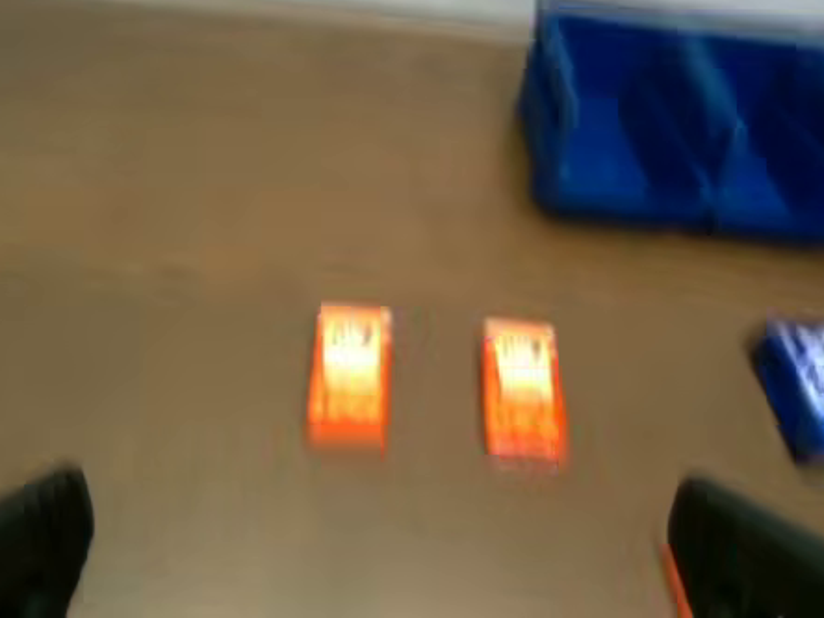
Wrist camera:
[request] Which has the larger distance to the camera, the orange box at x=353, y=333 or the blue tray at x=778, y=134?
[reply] The blue tray.
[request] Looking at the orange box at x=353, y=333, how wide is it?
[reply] Roughly 3.8 cm.
